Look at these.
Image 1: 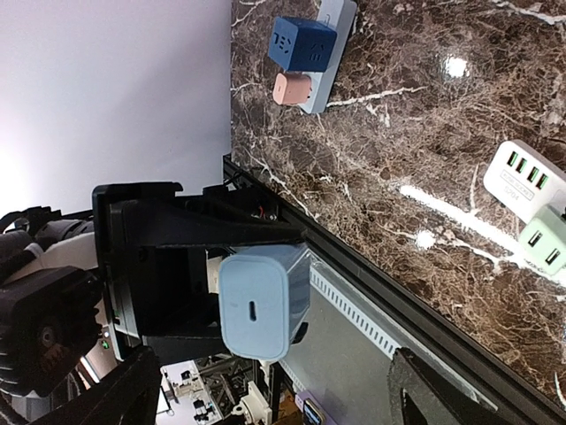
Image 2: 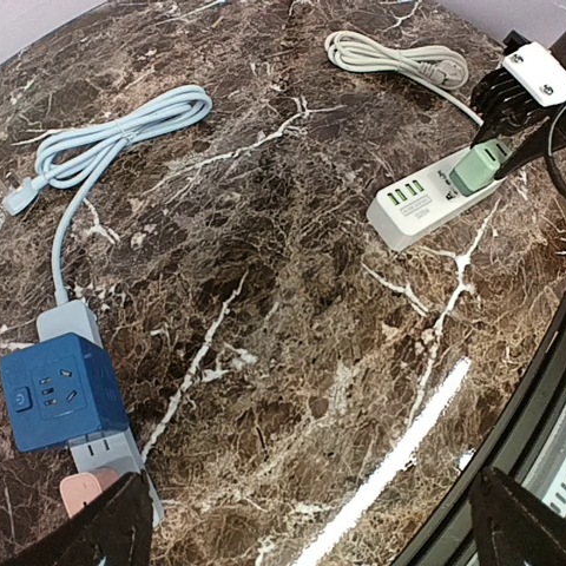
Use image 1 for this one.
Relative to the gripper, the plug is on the right.
